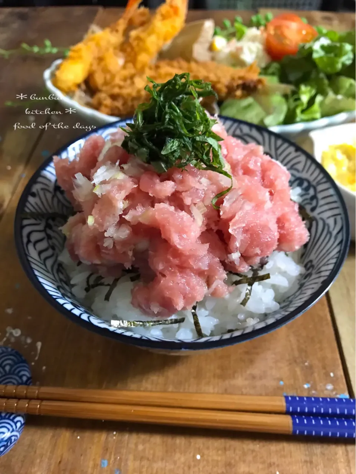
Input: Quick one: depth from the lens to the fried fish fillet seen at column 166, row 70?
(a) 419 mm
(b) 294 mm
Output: (b) 294 mm
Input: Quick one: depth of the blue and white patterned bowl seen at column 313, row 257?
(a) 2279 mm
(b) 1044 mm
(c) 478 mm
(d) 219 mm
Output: (d) 219 mm
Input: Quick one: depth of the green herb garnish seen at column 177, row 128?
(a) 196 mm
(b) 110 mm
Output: (a) 196 mm
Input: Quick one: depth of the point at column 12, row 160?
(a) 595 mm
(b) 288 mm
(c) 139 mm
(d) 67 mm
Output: (b) 288 mm
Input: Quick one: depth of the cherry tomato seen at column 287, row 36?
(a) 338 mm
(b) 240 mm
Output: (a) 338 mm
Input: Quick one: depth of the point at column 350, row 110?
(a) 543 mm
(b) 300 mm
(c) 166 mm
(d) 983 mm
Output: (b) 300 mm
